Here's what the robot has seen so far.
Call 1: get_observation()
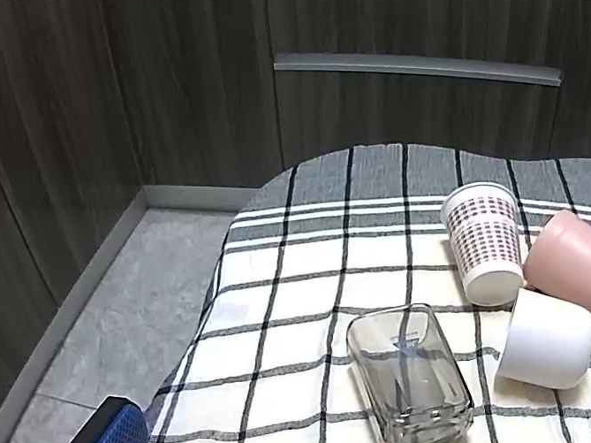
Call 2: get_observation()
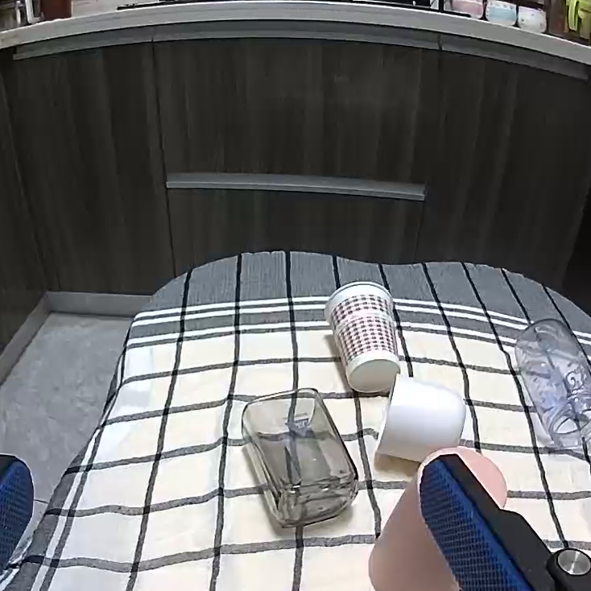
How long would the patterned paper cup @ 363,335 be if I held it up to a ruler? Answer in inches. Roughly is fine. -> 4 inches
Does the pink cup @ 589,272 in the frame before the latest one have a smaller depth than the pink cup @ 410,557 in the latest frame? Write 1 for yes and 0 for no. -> 0
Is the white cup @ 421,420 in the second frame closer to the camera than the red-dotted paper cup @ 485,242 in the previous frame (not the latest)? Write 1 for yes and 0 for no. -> 1
